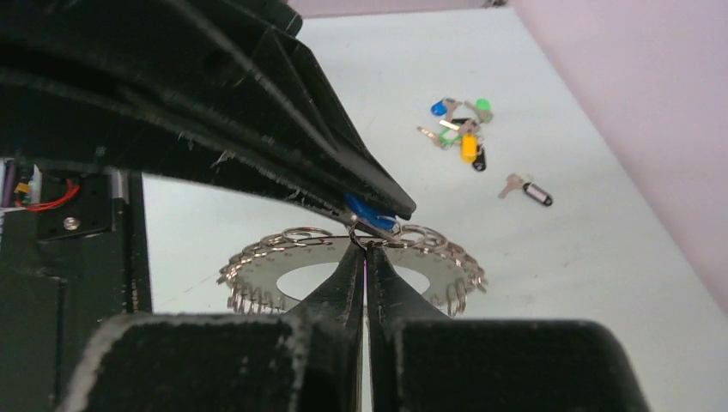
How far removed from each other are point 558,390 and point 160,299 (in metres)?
0.45

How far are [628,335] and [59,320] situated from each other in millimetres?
655

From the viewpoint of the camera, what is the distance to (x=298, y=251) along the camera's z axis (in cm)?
16.0

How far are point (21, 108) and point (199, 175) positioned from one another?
0.124 ft

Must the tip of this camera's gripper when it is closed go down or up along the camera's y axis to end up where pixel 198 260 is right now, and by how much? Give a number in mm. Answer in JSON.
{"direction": "down", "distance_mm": 44}

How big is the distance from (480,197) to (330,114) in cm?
42.4

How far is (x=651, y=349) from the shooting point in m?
0.46

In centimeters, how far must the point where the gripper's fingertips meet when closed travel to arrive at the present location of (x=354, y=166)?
4.3

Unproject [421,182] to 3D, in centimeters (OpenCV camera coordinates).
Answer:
(7.7, -3.5, 52.1)

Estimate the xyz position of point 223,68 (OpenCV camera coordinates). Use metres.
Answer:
(-0.033, -0.032, 0.085)

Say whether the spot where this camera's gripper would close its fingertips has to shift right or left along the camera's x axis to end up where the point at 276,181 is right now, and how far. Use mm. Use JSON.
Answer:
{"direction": "left", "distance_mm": 26}

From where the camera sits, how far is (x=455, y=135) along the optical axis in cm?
56.4

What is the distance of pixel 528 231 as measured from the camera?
513mm

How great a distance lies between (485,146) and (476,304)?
0.815ft

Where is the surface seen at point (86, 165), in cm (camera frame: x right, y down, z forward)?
(-6.5, -1.0, 8.5)

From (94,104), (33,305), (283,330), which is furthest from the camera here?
(33,305)

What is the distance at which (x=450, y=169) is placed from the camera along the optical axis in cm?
53.9

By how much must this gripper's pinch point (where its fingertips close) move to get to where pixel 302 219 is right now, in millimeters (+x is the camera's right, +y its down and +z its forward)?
(-81, -2, 317)

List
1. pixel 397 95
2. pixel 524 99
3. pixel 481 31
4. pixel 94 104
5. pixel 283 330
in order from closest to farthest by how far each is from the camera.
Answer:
pixel 283 330 → pixel 94 104 → pixel 397 95 → pixel 524 99 → pixel 481 31

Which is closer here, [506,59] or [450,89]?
[450,89]

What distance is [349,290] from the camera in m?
0.09

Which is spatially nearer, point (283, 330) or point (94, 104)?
point (283, 330)

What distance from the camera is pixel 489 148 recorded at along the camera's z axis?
1.870 ft

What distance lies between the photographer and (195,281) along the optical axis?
41.3cm

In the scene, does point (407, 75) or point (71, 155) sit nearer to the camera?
point (71, 155)

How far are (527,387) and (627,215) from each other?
648 mm

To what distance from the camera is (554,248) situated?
50.8 cm
